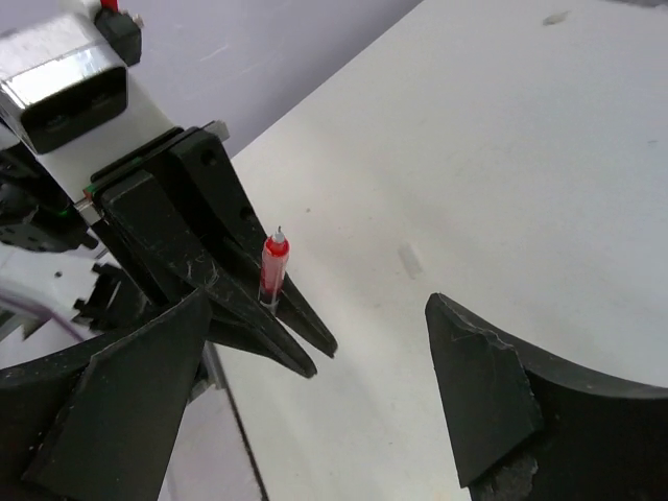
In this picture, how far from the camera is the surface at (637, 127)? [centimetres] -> Somewhere near 42.9 centimetres.
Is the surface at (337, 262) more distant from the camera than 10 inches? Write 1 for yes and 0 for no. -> 1
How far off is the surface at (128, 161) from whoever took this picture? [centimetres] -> Roughly 18.4 centimetres from the viewpoint.
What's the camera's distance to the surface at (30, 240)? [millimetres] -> It's roughly 280 millimetres from the lens.
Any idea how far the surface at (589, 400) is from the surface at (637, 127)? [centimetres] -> Around 49.2 centimetres, point to point.
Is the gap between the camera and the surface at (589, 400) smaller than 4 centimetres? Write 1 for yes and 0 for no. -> 0
